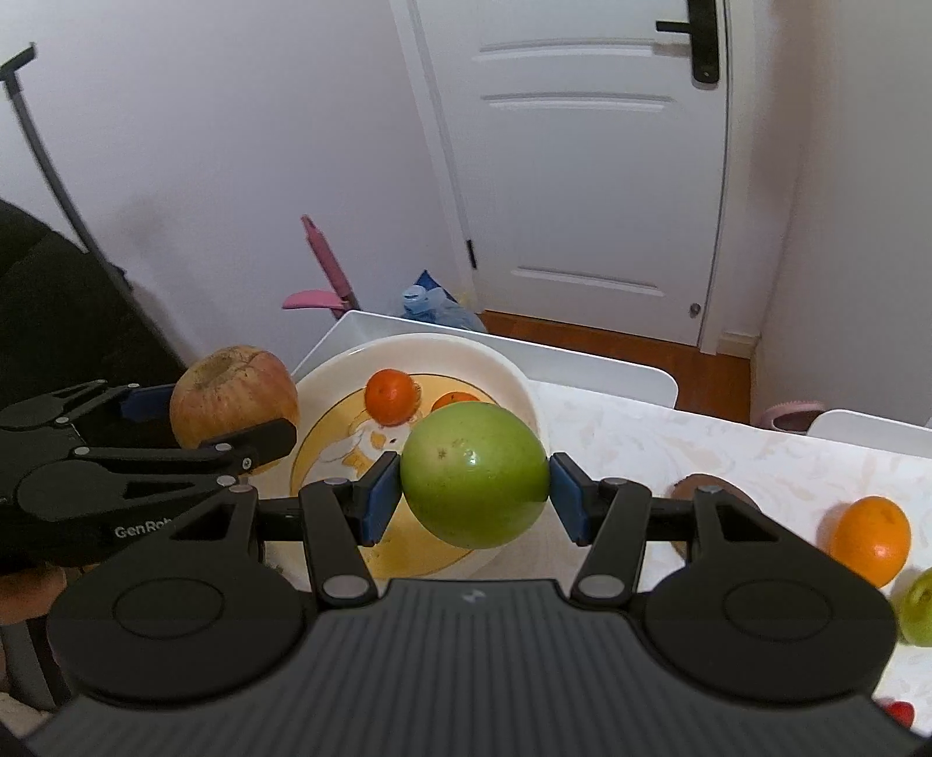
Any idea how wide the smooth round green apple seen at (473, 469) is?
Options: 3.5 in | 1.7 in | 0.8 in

1.7 in

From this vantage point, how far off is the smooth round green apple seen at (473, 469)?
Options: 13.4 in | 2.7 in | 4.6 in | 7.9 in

4.6 in

